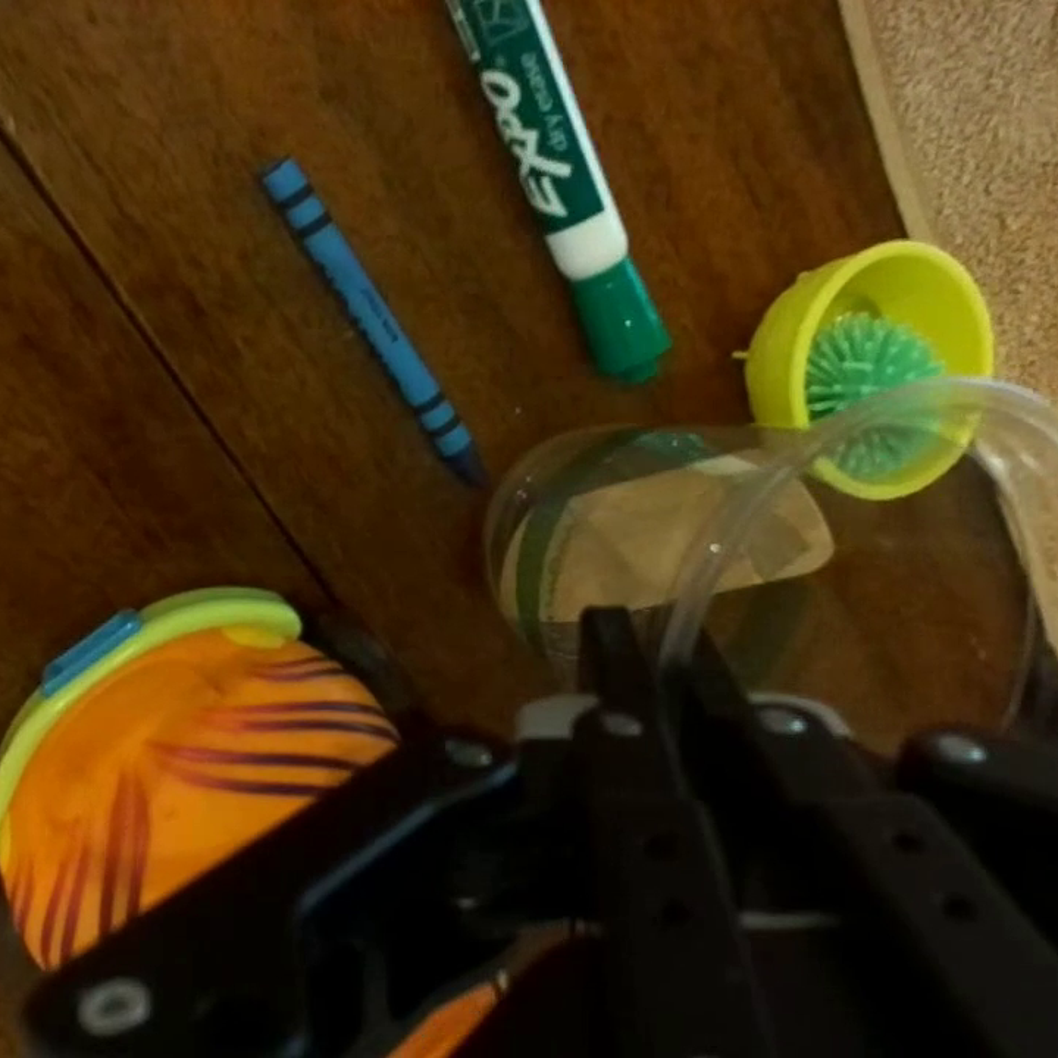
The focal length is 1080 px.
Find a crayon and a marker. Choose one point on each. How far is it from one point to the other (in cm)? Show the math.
Crayon: pixel (381, 331), depth ≈ 23.6 cm
Marker: pixel (551, 160), depth ≈ 22.8 cm
Gap in the image plane ≈ 5.0 cm
Depth gap = 23.6 − 22.8 = 0.8 cm
Distance = √(gap in the image plane² + depth gap²) = √(5.0² + 0.8²) = 5.1 cm
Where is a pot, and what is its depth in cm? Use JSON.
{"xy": [783, 347], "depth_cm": 24.7}
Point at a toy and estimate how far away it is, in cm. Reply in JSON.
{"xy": [188, 814], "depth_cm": 18.4}
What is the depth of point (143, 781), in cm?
18.7
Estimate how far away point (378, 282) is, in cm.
23.7
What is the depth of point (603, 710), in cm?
13.2
